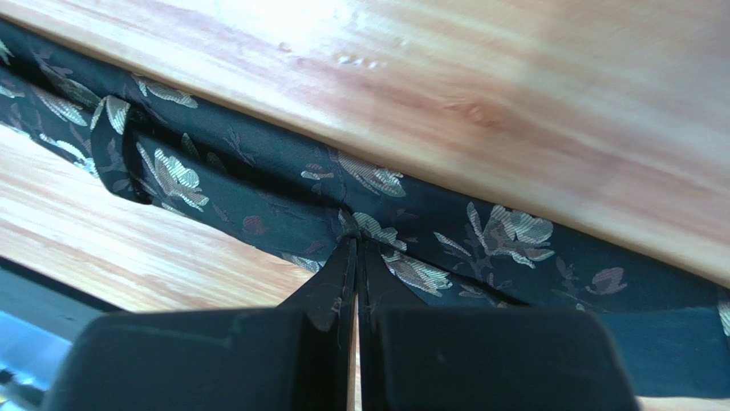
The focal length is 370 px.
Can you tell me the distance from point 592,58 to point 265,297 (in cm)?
18.9

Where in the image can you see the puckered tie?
(514, 235)

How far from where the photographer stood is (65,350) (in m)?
0.447

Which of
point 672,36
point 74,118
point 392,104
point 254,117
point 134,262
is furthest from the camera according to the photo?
point 134,262

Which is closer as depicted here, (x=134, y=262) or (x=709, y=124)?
(x=709, y=124)

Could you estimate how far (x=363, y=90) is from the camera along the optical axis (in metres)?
0.111

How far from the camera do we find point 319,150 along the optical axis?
127 millimetres

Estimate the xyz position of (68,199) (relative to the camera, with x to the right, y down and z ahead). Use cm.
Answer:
(-17.2, -0.3, 21.4)

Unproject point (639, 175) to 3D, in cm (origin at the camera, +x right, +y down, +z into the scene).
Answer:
(7.6, -0.8, 10.0)

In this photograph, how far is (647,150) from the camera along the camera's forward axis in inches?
3.74

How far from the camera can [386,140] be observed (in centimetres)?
11.9

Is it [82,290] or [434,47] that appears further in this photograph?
[82,290]

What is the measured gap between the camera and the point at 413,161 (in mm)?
121

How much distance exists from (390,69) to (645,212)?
8.4 centimetres

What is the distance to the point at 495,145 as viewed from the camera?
108mm

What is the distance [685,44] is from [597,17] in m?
0.019

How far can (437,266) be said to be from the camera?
0.141 meters
